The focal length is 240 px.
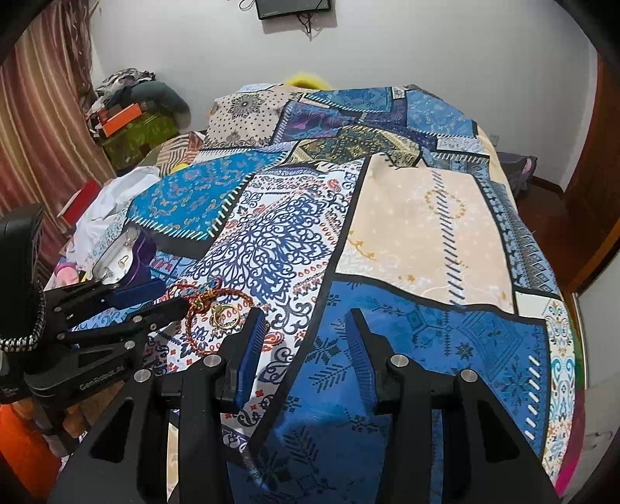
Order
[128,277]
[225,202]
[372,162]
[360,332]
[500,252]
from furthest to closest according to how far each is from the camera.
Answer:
1. [225,202]
2. [372,162]
3. [128,277]
4. [500,252]
5. [360,332]

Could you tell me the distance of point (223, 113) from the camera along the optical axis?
1.855 feet

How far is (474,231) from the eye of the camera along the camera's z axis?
0.20 meters

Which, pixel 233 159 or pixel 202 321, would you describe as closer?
pixel 202 321

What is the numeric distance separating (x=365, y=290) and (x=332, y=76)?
55.87 inches

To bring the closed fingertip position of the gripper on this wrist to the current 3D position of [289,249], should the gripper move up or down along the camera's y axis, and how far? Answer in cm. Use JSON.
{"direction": "up", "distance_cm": 4.2}

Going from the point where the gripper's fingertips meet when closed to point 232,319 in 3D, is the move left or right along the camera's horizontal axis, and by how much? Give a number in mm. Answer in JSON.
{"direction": "left", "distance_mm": 51}

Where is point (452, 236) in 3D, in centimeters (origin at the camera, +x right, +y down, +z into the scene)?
(15.1, -2.0, 20.7)

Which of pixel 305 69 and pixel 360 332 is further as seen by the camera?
pixel 305 69

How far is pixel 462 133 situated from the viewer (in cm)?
44.7

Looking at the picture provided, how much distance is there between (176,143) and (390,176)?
42.16 inches

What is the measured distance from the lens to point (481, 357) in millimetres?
116

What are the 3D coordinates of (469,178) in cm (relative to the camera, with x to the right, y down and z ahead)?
(24.3, -11.2, 27.1)

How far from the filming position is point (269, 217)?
0.22m

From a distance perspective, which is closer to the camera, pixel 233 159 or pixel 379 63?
pixel 233 159

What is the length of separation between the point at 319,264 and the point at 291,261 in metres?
0.02

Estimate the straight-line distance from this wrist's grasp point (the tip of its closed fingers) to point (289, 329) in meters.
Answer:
0.03

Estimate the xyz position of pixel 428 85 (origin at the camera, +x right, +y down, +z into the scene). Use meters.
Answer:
(0.725, -0.980, 0.965)

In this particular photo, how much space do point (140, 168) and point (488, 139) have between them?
1.28 metres

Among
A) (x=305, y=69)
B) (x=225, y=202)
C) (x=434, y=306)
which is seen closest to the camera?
(x=434, y=306)

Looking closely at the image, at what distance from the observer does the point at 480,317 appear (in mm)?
138

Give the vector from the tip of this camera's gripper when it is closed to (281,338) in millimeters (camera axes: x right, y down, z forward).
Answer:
(-14, 17, 19)

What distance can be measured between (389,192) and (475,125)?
50.8cm

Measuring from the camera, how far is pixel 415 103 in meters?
0.53

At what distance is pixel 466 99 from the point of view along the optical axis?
36.88 inches

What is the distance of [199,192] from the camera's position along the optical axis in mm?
336

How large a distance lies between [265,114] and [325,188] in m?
0.45
